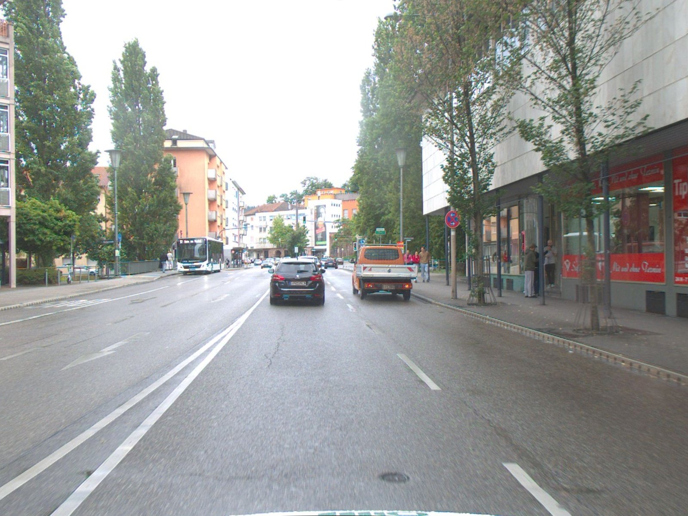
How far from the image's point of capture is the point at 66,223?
39.7 metres

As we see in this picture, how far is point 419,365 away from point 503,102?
39.4 feet

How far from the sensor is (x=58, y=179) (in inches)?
2183

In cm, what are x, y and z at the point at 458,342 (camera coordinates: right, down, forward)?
(212, 151, 1295)

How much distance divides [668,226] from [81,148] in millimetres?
47741

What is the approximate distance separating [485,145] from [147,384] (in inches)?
641

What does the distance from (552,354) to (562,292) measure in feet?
40.3

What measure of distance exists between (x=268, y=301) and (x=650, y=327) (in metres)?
14.3

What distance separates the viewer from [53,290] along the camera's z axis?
36.7 m

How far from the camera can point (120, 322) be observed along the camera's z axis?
18.4 m

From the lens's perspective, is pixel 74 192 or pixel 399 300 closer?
pixel 399 300

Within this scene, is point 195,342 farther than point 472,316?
No

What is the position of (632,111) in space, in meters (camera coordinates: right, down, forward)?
(6.01, -2.91, 14.51)

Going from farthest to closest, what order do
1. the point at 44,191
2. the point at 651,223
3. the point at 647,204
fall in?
1. the point at 44,191
2. the point at 647,204
3. the point at 651,223

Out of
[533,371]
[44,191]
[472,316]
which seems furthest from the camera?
[44,191]

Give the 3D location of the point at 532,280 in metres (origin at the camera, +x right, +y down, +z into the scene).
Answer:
(6.47, 0.72, 23.92)

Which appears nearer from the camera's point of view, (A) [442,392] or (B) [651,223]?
(A) [442,392]

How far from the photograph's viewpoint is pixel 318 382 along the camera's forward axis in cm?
877

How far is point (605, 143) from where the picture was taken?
13.3 metres

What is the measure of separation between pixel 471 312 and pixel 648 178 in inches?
220

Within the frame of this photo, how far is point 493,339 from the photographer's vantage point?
13.4 metres

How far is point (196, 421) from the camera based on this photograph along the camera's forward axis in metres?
6.65

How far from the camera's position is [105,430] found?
6439 mm
